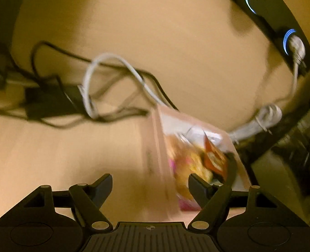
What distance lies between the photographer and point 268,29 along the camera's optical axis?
0.224m

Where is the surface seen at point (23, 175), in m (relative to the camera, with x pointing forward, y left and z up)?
(0.158, 0.161, -0.058)

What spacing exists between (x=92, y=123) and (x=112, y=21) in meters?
0.168

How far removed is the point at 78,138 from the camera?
0.244m

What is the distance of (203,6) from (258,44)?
12.9 centimetres

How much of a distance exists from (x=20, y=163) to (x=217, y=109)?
362 mm

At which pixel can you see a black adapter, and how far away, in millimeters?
(52,101), 221 millimeters

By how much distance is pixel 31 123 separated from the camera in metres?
0.211

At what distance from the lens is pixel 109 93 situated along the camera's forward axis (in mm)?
296

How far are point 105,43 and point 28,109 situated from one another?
5.95 inches

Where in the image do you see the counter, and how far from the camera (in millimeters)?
[149,42], 242 millimeters

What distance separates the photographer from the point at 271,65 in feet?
0.916

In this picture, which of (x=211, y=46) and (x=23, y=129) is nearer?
(x=23, y=129)

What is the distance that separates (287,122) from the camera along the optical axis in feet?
1.153

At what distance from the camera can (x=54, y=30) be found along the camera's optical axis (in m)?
0.201

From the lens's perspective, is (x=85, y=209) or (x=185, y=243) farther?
(x=85, y=209)

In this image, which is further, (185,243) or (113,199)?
(113,199)

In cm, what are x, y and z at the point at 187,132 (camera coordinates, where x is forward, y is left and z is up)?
(31.2, -6.0, -1.2)

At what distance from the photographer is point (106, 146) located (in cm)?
26.2
